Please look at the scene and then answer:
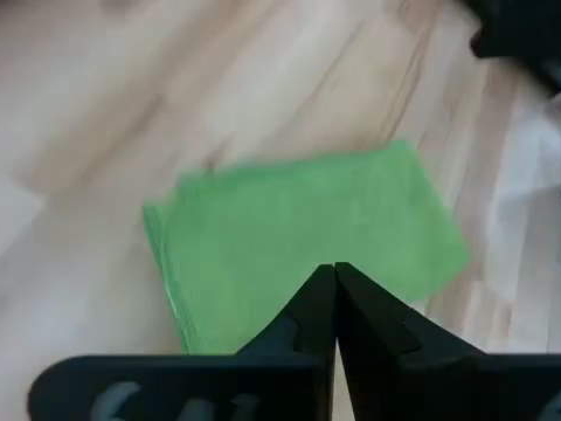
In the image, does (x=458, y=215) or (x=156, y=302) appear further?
(x=458, y=215)

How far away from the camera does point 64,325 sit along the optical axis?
0.18 metres

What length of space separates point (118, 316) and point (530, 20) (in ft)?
0.89

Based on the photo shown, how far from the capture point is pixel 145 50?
0.24 m

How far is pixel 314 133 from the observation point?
27.5 cm

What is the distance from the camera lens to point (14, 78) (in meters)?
0.21

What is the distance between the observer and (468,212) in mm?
312

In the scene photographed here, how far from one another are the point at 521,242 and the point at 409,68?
188mm

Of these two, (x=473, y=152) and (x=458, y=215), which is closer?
(x=458, y=215)

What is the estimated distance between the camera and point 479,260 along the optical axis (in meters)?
0.30

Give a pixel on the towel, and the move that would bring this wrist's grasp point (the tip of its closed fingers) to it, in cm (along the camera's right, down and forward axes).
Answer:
[305, 239], offset (0.2, -0.2, 13.5)

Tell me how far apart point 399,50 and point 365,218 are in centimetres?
17.9

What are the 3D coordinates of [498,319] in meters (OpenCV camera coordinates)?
(0.171, 0.086, 0.287)

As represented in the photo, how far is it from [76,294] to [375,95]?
0.26 m

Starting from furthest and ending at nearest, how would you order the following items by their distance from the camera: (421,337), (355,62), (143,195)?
(355,62), (143,195), (421,337)

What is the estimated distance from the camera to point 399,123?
0.31 metres

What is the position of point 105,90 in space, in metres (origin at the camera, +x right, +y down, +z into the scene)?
(-0.102, -0.070, 0.225)

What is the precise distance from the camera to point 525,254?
32.4 cm
